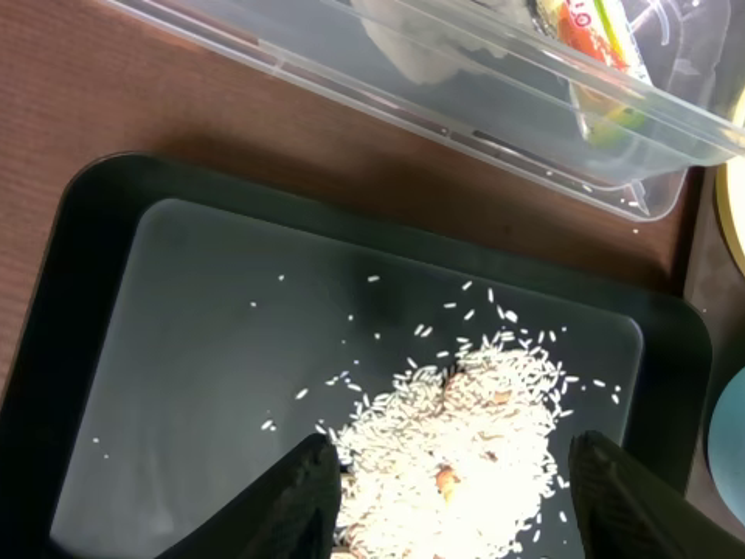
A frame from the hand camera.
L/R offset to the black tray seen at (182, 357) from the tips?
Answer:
left 11.6 cm
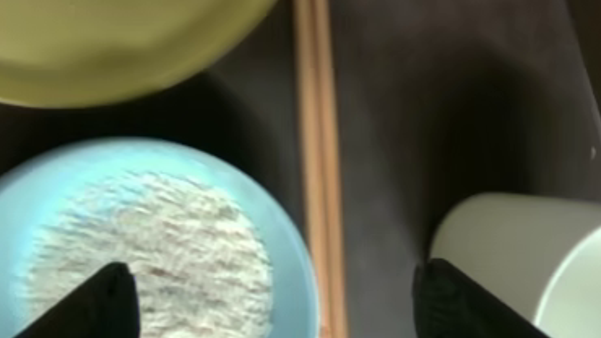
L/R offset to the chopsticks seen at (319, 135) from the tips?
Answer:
right 2.1 cm
